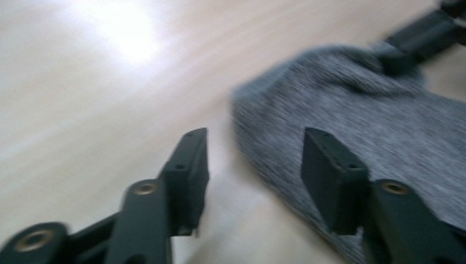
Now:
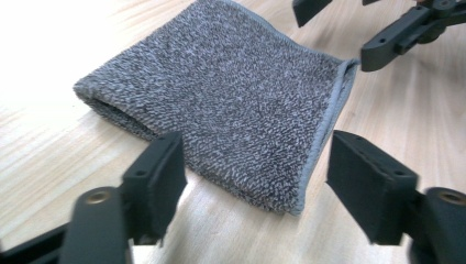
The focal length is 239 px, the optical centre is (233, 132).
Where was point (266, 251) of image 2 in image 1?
out of view
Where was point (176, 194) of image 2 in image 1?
on the gripper
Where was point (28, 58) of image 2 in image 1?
[179, 71]
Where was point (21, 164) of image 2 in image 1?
hidden
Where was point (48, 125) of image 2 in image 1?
hidden
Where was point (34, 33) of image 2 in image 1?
[182, 43]
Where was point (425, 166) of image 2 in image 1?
out of view
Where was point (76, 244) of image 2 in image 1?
on the gripper
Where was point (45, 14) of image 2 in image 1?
[189, 22]
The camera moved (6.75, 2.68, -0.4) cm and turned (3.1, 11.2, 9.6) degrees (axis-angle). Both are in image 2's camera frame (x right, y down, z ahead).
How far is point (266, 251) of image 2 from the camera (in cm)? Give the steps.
Same point in image 1: out of view, so can't triangulate
Estimated depth ~ 11.7 cm
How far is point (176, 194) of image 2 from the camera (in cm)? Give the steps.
Same point in image 1: it moves with the camera, so can't triangulate
Estimated depth ~ 8.6 cm
